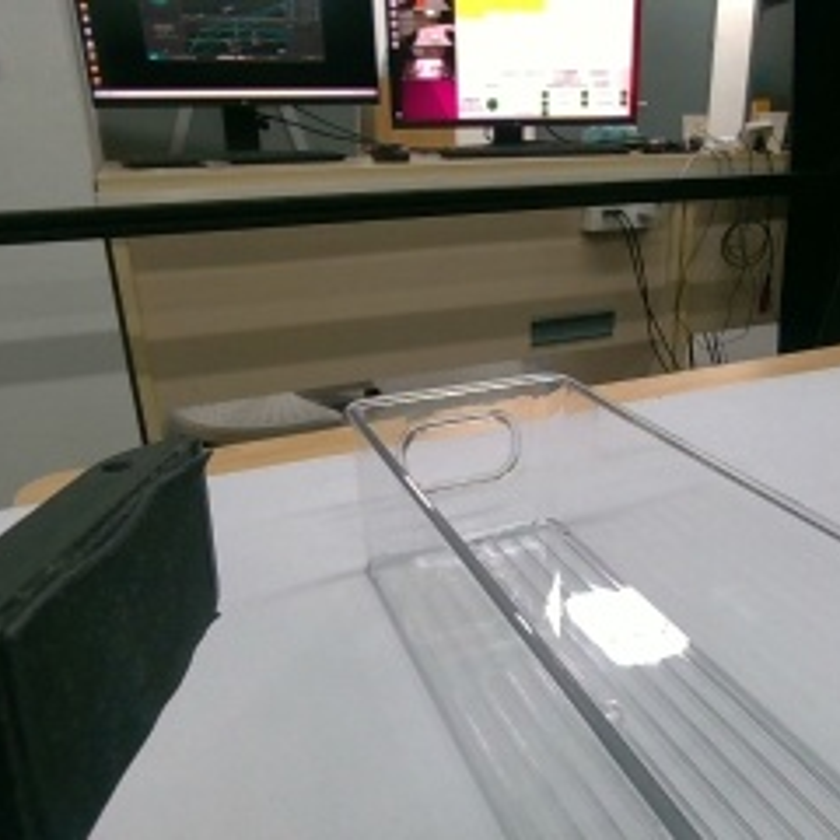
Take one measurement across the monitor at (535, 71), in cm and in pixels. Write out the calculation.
Actual size ≈ 63.1 cm
Opposite edges: (390, 71), (638, 71)
Apparent size = 638 - 390 = 248 px
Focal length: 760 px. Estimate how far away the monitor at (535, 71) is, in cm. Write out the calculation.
Distance from the camera = focal length * actual size / apparent size = 760 * 63.1 / 248 = 193.4 cm
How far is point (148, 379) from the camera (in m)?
1.401
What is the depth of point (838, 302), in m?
1.548
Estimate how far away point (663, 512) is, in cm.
27.5
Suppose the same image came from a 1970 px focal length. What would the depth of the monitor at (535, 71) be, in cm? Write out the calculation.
Distance from the camera = focal length * actual size / apparent size = 1970 * 63.1 / 248 = 501.2 cm
